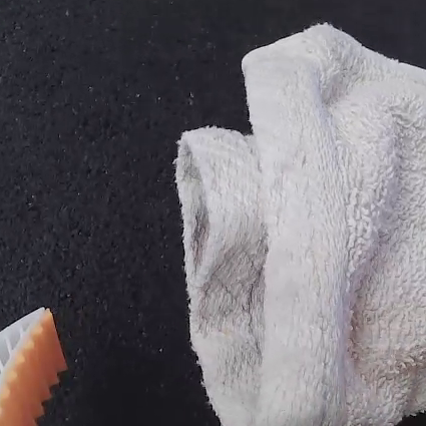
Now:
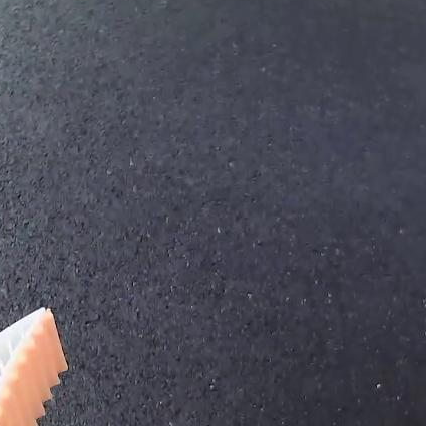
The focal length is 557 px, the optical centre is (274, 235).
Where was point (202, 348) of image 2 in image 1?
[25, 154]
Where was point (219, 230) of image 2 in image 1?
[68, 15]
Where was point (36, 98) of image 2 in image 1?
out of view
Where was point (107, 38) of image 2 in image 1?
out of view
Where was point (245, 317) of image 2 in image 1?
[81, 117]
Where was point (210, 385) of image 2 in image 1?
[29, 203]
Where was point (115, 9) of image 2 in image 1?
out of view
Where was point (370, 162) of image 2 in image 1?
out of view
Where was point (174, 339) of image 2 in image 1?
out of view
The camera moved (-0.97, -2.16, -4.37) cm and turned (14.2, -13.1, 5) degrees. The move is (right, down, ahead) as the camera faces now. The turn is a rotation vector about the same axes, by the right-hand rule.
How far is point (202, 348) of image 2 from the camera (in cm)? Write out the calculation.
Match in image 1: (25, 154)
Lens distortion: too large to triangulate
Depth: about 18.8 cm
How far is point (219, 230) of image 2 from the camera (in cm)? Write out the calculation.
Match in image 1: (68, 15)
Lens distortion: too large to triangulate
Depth: about 21.1 cm
